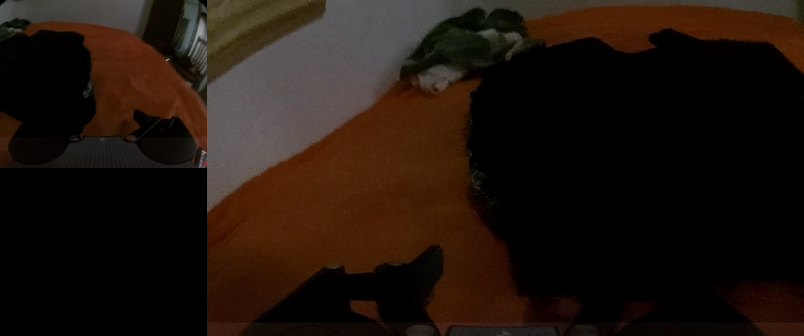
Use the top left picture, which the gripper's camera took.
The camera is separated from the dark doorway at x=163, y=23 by 86.7 centimeters.
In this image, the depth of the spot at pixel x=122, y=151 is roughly 4.6 centimeters.
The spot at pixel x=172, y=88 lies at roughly 27.2 centimeters from the camera.
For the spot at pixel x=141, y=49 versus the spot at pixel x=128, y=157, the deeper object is the spot at pixel x=141, y=49.
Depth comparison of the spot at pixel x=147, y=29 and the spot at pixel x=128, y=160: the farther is the spot at pixel x=147, y=29.
